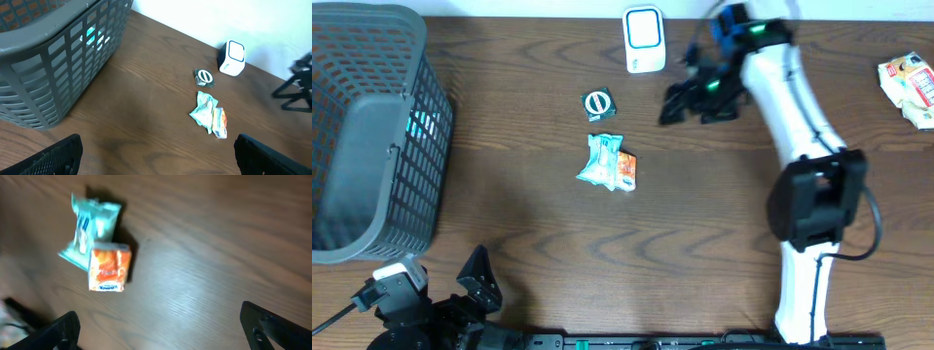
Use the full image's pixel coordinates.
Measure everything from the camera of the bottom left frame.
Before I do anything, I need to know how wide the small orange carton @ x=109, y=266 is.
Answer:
About 5.3 centimetres.
